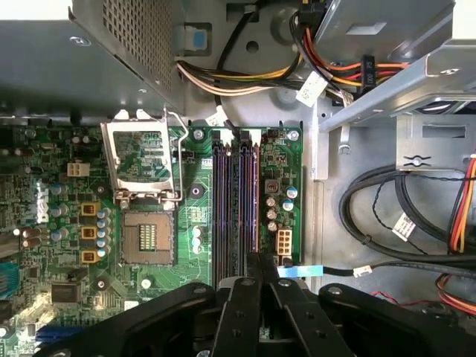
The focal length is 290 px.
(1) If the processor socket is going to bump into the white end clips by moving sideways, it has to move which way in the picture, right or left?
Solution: right
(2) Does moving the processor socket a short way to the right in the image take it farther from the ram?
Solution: no
